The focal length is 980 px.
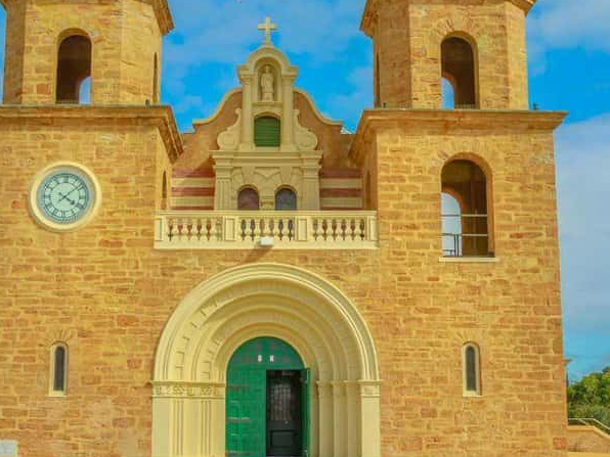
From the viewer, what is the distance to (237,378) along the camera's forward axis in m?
24.1

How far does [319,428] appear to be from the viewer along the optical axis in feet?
77.3

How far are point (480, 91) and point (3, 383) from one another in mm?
13332

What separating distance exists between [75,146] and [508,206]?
1041 centimetres

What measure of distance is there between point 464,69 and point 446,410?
9866mm

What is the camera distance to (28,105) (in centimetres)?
2306

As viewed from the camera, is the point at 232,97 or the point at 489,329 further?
the point at 232,97

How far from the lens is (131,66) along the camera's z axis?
23881 millimetres

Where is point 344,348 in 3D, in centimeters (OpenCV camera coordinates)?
(91, 280, 2310)

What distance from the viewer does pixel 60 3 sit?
23.8m

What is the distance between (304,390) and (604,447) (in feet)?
29.2

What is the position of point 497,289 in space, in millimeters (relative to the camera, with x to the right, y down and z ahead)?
(4530, 1436, 23235)

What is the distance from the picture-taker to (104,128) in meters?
23.3

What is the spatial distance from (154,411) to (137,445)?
84 cm

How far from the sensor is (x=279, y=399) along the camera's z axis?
24.6m

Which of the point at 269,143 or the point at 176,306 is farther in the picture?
the point at 269,143

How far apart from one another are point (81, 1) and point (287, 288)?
28.3ft

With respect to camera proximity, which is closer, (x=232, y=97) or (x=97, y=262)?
(x=97, y=262)

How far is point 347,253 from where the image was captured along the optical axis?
23.3 metres

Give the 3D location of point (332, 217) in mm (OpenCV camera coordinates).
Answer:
(639, -278, 23529)

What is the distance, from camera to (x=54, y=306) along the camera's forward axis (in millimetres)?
22564
